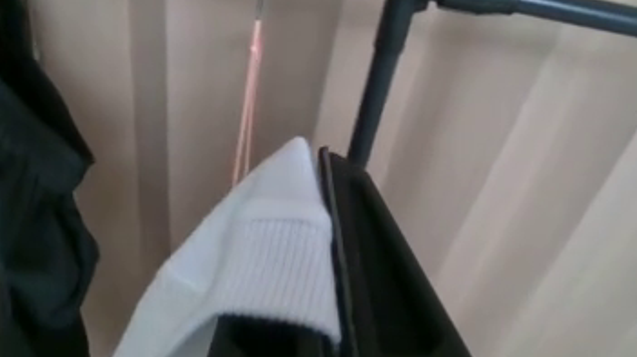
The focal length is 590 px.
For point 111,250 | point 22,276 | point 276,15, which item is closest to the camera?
point 22,276

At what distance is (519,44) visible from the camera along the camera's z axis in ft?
2.410

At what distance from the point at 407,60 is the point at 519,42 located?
13.9 centimetres

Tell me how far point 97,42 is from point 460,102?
502mm

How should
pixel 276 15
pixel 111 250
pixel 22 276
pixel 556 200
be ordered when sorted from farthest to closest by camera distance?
pixel 111 250 → pixel 556 200 → pixel 276 15 → pixel 22 276

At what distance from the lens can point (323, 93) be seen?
777 millimetres

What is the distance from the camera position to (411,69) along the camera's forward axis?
0.805 m

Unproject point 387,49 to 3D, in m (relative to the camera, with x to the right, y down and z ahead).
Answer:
(0.051, -0.094, 0.438)

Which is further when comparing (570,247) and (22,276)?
(570,247)

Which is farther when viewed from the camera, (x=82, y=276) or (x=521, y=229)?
(x=521, y=229)

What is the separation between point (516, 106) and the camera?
2.549ft

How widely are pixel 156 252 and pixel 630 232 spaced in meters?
0.747

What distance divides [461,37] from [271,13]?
23.9cm

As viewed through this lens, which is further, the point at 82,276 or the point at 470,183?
the point at 470,183

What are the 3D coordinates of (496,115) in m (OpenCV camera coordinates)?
(0.234, -0.083, 0.794)

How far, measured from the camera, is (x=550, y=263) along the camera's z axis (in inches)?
37.03

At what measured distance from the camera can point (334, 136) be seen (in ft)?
2.671

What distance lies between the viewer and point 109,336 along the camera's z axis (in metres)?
1.191

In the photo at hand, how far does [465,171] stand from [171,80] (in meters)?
0.432

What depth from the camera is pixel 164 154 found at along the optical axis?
875mm

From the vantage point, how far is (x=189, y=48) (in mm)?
763

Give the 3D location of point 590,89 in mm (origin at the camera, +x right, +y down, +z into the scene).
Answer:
(335, -109, 752)

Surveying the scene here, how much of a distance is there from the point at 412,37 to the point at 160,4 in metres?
0.325
